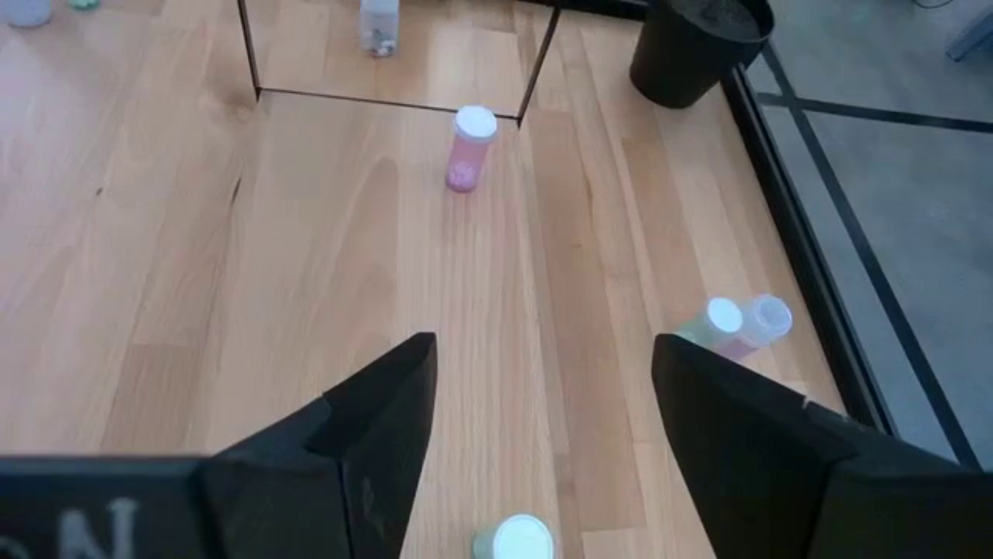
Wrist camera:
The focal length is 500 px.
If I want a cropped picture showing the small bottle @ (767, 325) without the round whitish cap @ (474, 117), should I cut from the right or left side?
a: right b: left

b

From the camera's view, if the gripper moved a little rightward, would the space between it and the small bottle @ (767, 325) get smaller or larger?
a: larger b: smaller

b

